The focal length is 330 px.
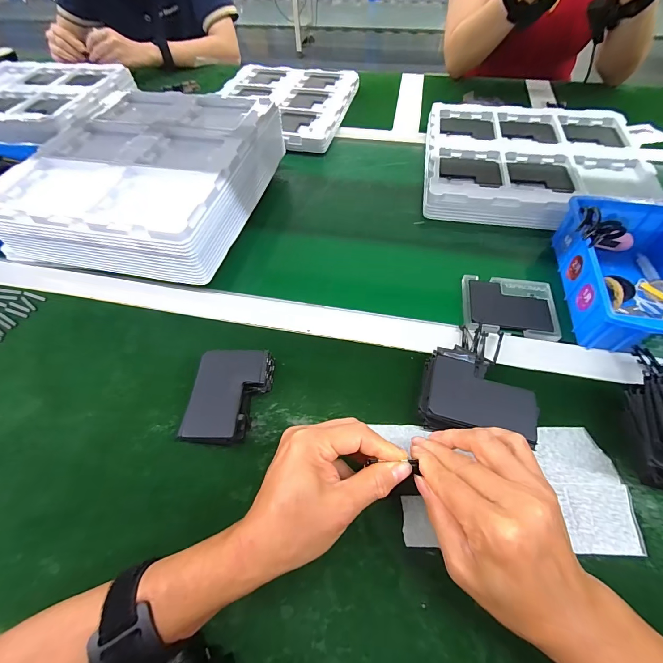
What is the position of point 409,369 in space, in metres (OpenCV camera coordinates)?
(0.082, 0.040, 0.352)

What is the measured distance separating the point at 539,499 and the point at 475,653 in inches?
5.19

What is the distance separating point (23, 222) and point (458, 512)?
0.511 meters

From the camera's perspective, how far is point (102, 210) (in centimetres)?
37.3

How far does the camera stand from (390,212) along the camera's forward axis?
515mm

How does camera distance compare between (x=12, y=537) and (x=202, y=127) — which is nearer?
(x=12, y=537)

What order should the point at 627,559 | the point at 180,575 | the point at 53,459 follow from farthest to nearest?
the point at 53,459
the point at 627,559
the point at 180,575

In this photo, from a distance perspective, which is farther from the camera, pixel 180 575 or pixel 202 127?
pixel 202 127

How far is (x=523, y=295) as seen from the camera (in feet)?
1.319

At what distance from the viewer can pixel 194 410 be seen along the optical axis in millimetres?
304

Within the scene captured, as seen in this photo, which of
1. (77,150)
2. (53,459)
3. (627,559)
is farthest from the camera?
(77,150)

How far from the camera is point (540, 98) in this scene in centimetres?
70.2

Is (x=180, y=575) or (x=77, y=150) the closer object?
(x=180, y=575)

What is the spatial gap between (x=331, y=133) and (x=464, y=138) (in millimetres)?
230

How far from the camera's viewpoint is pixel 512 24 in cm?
63.2

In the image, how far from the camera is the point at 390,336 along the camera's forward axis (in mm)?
379

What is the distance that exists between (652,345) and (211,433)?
439 millimetres

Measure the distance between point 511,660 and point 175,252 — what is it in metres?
0.444

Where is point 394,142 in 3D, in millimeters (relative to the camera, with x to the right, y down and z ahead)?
(116, -349, 617)

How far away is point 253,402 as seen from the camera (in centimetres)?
33.6

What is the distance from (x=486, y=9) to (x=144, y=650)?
0.992 meters

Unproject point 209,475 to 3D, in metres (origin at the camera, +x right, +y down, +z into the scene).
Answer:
(-0.108, 0.127, 0.295)

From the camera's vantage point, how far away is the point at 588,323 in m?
0.351
